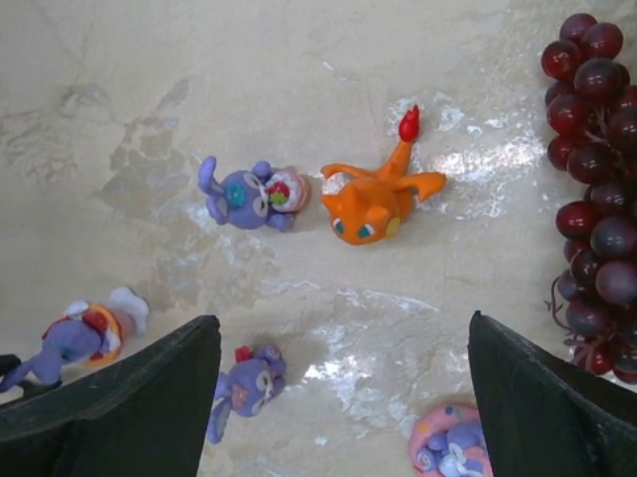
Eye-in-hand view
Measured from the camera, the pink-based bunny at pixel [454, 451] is 28.3 cm away.
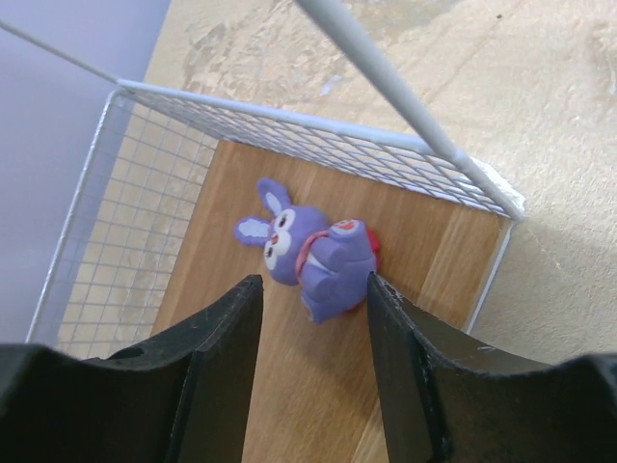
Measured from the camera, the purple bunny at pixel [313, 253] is 15.1 cm away.
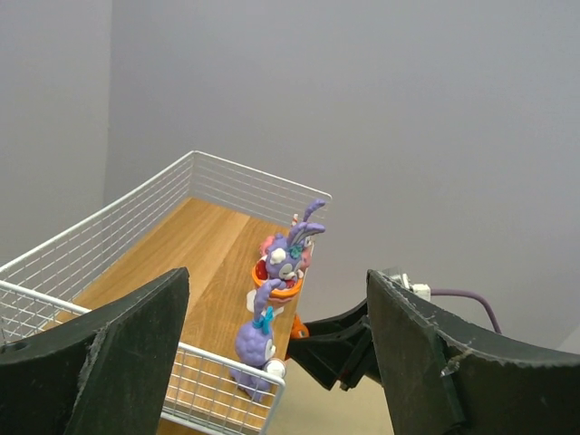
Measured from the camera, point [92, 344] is 7.7 cm away.
